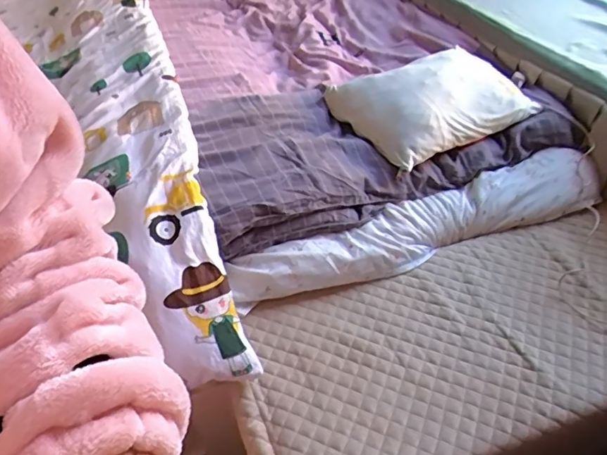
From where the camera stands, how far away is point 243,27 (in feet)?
4.816

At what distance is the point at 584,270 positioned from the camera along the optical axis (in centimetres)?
90.0

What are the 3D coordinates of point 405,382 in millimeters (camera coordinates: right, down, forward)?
(157, 237, 781)

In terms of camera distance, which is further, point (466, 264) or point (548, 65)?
point (548, 65)

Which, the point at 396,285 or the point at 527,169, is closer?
the point at 396,285

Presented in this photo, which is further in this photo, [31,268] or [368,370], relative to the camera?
[368,370]

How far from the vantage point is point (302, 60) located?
1.331 meters

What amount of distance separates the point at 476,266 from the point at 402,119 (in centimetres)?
31.4

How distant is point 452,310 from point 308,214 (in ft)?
0.978

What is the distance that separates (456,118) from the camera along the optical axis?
102.6 centimetres

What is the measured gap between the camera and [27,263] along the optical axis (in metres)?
0.236

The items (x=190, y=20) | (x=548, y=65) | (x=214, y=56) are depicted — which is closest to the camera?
(x=548, y=65)

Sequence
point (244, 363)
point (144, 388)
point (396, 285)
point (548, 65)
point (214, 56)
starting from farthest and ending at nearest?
point (214, 56) > point (548, 65) > point (396, 285) > point (244, 363) > point (144, 388)

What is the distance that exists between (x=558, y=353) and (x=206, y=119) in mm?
796

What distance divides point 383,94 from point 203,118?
0.380 m

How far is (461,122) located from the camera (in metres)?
1.033

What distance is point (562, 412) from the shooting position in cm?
73.2

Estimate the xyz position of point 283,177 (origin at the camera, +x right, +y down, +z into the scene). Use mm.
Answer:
(-37, -92, 944)

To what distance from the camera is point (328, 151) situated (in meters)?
0.996

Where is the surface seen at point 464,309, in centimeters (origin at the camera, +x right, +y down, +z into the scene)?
(27.5, 14.0, 86.8)

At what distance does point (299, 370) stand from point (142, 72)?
0.820 metres

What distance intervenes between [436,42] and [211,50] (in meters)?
0.584

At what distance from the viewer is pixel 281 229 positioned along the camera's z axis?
903mm
